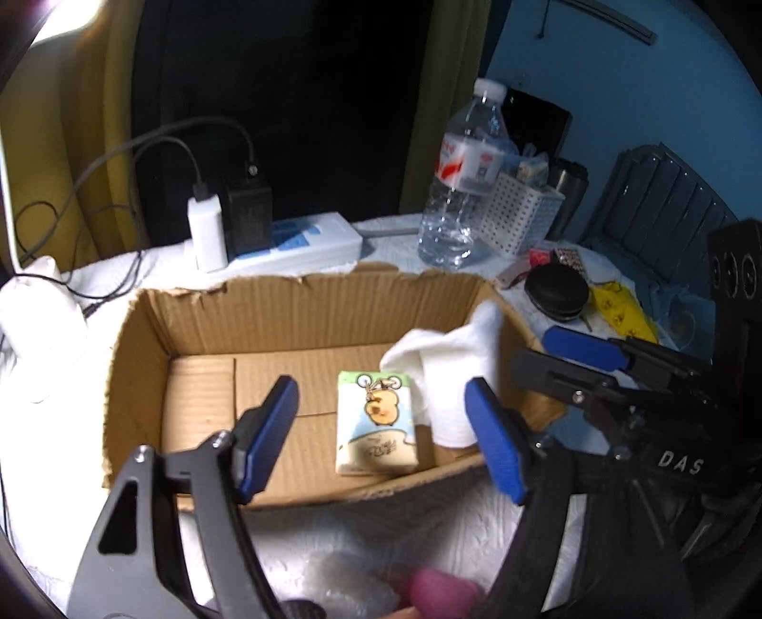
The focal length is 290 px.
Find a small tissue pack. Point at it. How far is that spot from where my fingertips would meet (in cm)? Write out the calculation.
Where the fingertips would meet: at (378, 383), depth ≈ 13.1 cm
Small tissue pack: at (374, 425), depth ≈ 16.1 cm
Forward = object depth - fingertip depth = 16.1 - 13.1 = 3.0 cm
Right of the fingertips ≈ -0.2 cm
Down from the fingertips ≈ 3.4 cm
Straight-line distance = √(forward² + right² + down²) = √(3.0² + (-0.2)² + 3.4²) = 4.5 cm
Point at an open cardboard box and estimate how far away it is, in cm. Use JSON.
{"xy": [142, 361], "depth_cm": 13.6}
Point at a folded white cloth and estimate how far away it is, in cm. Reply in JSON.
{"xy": [447, 376], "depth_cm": 15.4}
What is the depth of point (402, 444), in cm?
15.6
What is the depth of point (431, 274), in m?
0.207
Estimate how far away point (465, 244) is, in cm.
32.4
